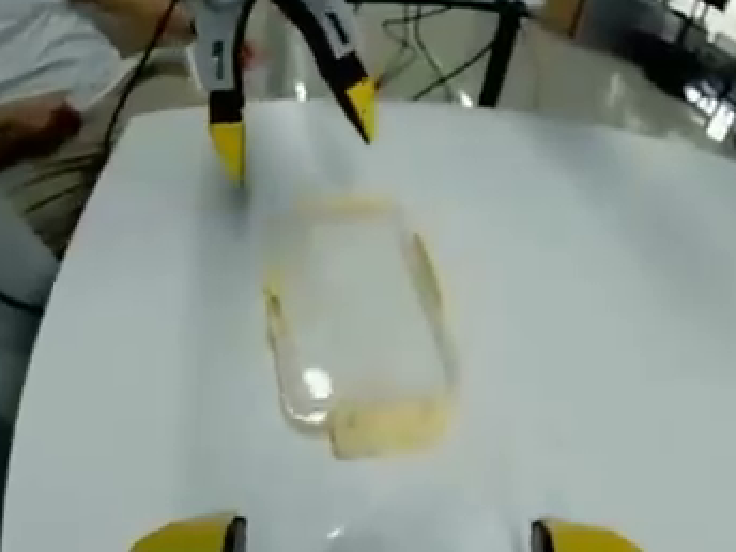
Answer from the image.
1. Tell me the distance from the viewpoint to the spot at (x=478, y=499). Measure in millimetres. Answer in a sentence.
In camera coordinates, the spot at (x=478, y=499) has a depth of 212mm.
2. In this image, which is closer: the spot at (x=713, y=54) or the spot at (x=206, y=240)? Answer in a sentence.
Of the spot at (x=713, y=54) and the spot at (x=206, y=240), the lower depth value goes to the spot at (x=206, y=240).
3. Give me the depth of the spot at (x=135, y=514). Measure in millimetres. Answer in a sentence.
The spot at (x=135, y=514) is at a depth of 187mm.
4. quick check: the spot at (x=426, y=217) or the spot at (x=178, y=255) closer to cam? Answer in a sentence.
Checking the spot at (x=426, y=217) against the spot at (x=178, y=255), the one with less depth is the spot at (x=178, y=255).
